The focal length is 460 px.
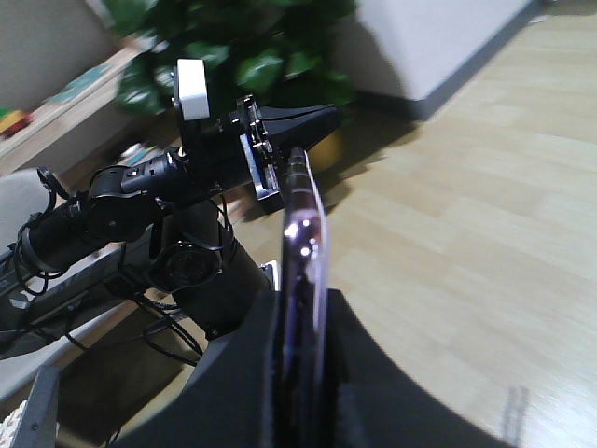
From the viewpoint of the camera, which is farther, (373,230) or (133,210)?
(373,230)

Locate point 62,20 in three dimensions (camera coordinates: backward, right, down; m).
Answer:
(-1.679, -0.863, -0.682)

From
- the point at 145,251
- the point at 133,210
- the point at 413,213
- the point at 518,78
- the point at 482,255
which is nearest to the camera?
the point at 133,210

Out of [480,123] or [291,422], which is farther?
[480,123]

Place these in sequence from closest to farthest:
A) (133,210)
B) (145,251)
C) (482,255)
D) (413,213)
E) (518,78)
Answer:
1. (133,210)
2. (145,251)
3. (482,255)
4. (413,213)
5. (518,78)

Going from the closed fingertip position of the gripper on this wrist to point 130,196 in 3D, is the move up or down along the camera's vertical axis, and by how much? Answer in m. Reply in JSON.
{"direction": "up", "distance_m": 0.041}

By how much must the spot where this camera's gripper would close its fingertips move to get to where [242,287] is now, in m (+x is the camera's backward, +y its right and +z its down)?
(-0.422, -0.069, 0.063)

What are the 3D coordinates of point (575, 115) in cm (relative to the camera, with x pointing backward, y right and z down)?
(-140.3, 82.4, -28.1)

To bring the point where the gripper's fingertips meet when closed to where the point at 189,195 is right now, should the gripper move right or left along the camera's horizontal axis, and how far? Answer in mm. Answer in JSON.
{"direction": "left", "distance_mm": 103}

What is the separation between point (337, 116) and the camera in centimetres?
42.2

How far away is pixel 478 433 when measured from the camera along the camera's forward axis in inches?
2.57

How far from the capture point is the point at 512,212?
49.32 inches

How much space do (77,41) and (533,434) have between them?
1.86m

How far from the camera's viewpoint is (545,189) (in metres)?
1.26

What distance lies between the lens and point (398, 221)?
1444mm

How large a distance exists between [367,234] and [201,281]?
3.366 ft

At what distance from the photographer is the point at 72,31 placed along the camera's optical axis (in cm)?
171.4

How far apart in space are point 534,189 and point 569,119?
0.983ft

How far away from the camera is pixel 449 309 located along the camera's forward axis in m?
1.13

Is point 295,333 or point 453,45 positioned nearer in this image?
point 295,333

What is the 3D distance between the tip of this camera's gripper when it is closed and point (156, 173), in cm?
33.4

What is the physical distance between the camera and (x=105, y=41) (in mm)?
1789

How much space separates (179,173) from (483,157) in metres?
1.26

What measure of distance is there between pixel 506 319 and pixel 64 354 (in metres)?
1.06

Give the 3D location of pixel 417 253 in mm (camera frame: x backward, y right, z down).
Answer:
(-1310, 331, 127)

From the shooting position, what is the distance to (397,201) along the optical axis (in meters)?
1.52

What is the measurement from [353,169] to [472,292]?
756 mm
